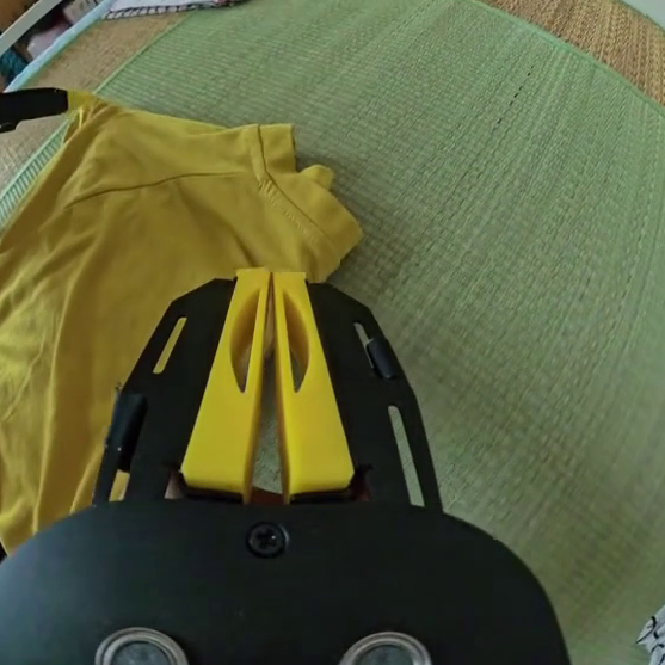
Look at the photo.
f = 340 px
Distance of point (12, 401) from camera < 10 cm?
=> No.
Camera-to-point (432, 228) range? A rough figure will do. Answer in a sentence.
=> It's 23 cm away.
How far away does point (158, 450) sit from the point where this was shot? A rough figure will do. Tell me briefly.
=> 6 cm.
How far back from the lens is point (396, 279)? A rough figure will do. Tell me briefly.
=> Looks like 23 cm.
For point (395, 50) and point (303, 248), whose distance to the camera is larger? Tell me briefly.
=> Point (395, 50), I'd say.
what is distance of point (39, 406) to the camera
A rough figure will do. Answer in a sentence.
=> It's 20 cm away.
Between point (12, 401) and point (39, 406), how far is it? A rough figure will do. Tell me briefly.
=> Straight line: 4 cm.
